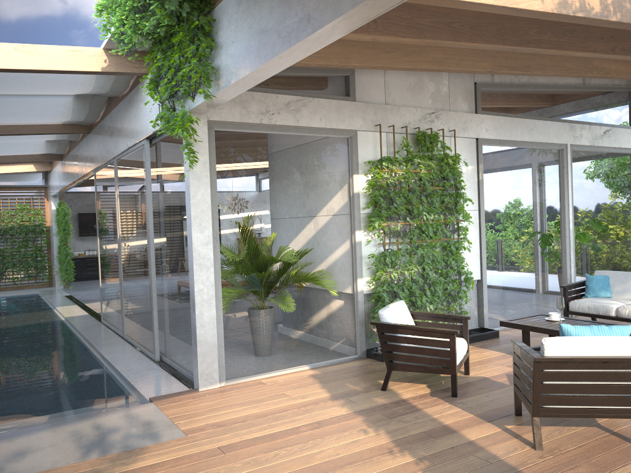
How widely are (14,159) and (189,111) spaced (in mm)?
9871

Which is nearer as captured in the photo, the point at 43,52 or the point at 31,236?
the point at 43,52

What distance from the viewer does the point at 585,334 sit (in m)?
3.77

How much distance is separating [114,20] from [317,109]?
2212mm

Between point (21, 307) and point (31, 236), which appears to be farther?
point (31, 236)

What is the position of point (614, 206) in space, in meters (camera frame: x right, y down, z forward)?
(4.96, -0.51, 9.08)

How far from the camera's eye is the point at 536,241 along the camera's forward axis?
8.05 metres

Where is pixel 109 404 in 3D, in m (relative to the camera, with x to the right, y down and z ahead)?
(-2.01, 1.64, 5.32)

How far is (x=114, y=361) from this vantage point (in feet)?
22.3

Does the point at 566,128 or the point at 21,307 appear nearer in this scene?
the point at 566,128

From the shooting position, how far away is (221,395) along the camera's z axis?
5.16 m

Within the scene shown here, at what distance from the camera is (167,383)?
575 centimetres

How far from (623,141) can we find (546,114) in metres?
1.95

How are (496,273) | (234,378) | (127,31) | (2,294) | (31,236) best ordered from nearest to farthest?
1. (127,31)
2. (234,378)
3. (496,273)
4. (2,294)
5. (31,236)

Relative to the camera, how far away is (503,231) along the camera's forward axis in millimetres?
7677

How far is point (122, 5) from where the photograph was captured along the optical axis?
4.87m

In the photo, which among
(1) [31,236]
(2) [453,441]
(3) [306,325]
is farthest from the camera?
(1) [31,236]

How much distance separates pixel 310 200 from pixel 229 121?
4.07 feet

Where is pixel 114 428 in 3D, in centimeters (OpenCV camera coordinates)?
(-163, 156, 443)

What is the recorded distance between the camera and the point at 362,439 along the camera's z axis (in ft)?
13.1

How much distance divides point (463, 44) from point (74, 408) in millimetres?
5155

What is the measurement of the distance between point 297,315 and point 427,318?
4.54 ft

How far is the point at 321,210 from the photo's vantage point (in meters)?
6.13
